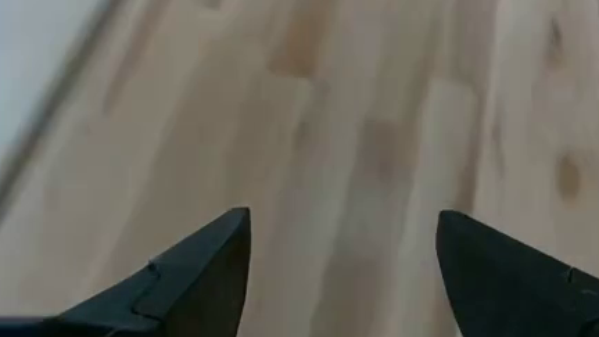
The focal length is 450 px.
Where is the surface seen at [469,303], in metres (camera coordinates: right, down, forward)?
(0.035, 0.027, 0.091)

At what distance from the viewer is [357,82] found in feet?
1.122

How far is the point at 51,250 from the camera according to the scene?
29.0cm

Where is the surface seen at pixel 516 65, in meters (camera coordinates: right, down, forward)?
(0.173, -0.082, 0.349)

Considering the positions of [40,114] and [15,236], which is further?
[40,114]

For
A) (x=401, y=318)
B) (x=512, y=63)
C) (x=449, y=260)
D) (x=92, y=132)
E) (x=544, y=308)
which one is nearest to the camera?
(x=544, y=308)

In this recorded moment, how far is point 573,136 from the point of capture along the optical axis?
0.326m

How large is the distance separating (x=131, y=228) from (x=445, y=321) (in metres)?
0.208

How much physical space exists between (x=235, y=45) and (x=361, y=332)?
0.754 ft

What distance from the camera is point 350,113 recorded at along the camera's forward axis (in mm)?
332

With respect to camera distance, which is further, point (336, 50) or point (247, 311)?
point (336, 50)

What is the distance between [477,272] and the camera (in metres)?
0.087

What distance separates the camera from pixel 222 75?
1.124ft

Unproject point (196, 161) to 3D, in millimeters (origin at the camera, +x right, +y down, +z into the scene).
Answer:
(-72, -5, 315)

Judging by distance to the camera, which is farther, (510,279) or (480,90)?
(480,90)

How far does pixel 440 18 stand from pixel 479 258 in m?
0.325

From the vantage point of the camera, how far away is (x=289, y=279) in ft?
0.938

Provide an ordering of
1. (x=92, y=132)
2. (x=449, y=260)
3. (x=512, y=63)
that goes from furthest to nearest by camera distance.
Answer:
1. (x=512, y=63)
2. (x=92, y=132)
3. (x=449, y=260)

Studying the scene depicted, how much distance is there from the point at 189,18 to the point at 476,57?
23.3 centimetres

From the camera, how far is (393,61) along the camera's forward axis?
350 millimetres

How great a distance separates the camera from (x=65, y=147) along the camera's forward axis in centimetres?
31.7

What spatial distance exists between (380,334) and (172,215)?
15.2 centimetres

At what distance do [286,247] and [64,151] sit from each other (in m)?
0.169
